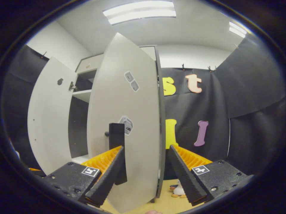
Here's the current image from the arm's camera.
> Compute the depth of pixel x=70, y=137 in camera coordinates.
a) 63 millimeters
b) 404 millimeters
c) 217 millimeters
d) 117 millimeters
b
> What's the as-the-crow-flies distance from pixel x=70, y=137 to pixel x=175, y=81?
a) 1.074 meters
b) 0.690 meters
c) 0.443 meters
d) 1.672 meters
a
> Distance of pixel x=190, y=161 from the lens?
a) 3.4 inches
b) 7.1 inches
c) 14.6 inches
a
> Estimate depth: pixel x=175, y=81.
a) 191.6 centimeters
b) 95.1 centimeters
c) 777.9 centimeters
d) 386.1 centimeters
b
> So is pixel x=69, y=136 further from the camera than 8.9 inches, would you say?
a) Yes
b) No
a
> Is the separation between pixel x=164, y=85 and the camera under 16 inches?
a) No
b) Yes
a
